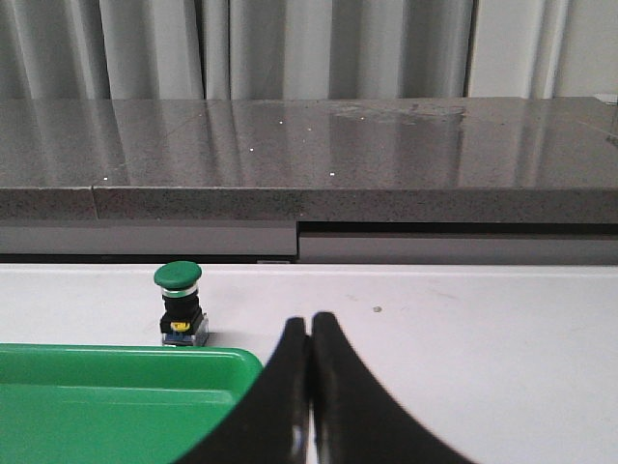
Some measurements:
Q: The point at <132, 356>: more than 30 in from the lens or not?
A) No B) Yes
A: A
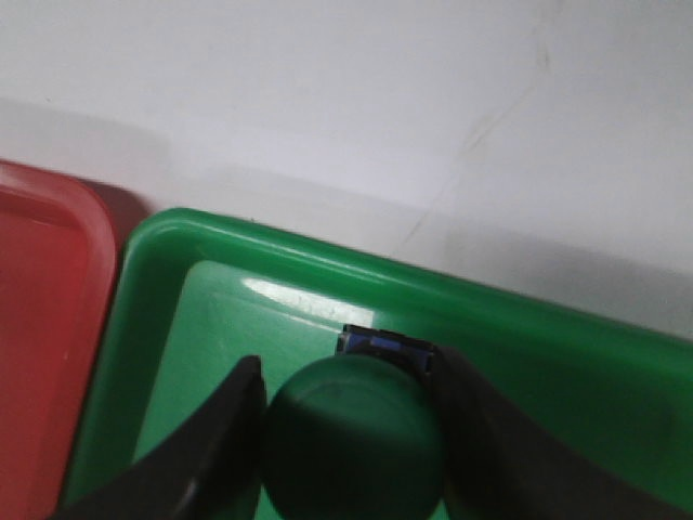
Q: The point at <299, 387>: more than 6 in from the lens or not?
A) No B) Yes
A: A
